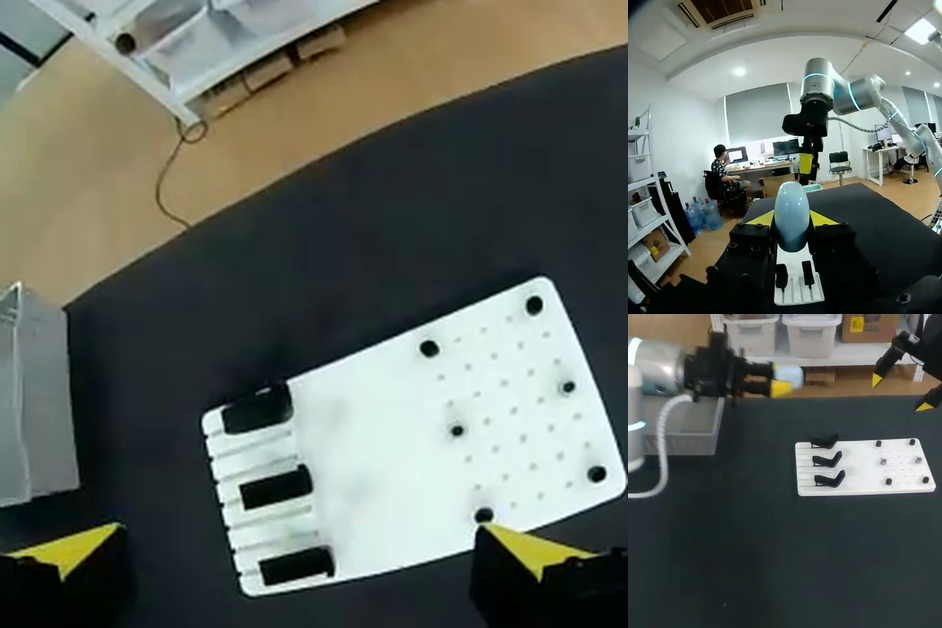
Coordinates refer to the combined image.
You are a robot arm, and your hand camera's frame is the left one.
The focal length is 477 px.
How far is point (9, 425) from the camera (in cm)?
55.1
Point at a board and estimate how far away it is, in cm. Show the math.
Position in the image: (366, 440)
Endpoints: (370, 347), (444, 557)
Size in the image = sqrt((444 - 370)^2 + (557 - 347)^2) = 223 px
Physical size: about 15.8 cm
Distance from the camera = focal length * physical size / size in the image = 477 * 15.8 / 223 = 33.8 cm
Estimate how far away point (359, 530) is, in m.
0.324
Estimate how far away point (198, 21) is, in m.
1.165
